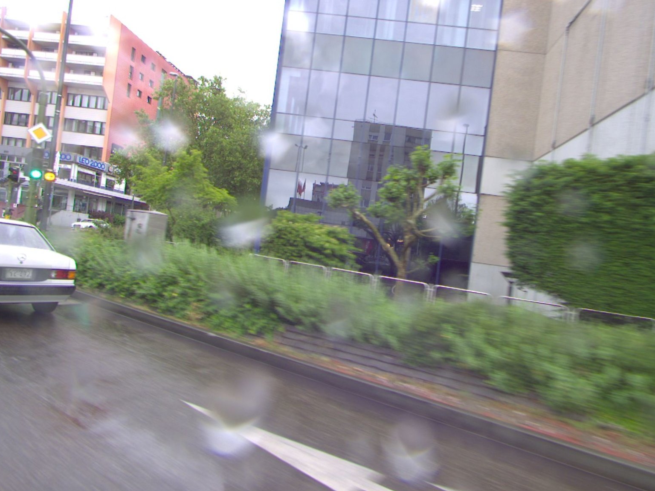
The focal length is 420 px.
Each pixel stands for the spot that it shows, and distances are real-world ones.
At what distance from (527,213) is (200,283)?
6688 millimetres

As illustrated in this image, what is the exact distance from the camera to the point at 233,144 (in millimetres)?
33577

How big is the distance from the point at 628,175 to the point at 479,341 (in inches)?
211

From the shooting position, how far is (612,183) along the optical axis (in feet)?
25.8

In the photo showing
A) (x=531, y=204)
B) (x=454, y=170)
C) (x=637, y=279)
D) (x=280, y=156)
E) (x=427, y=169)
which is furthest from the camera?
(x=280, y=156)

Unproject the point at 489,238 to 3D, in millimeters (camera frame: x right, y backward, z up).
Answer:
(7307, -18577, 284)

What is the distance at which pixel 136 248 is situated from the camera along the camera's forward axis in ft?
30.2

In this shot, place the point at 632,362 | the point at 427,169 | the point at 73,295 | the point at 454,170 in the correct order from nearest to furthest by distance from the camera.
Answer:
the point at 632,362, the point at 73,295, the point at 454,170, the point at 427,169

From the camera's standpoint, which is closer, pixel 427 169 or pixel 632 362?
pixel 632 362

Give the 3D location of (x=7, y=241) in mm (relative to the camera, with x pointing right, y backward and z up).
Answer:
(-5110, -7055, 57)

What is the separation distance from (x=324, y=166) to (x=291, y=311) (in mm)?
14011

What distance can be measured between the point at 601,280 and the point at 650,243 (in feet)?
3.43

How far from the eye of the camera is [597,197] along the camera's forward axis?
25.8 ft

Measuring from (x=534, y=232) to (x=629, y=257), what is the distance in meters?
1.75

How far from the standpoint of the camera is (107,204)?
67.2 m

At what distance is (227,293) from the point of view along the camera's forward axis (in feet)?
22.6

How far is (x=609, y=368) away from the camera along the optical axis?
4.27 m

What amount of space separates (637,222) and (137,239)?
1074cm

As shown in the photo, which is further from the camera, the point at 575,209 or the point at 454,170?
the point at 454,170

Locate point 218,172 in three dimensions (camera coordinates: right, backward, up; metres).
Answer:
(-9.24, -36.59, 5.99)

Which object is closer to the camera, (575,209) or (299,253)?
(575,209)

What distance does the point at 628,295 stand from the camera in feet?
25.0

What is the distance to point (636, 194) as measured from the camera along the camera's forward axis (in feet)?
24.9
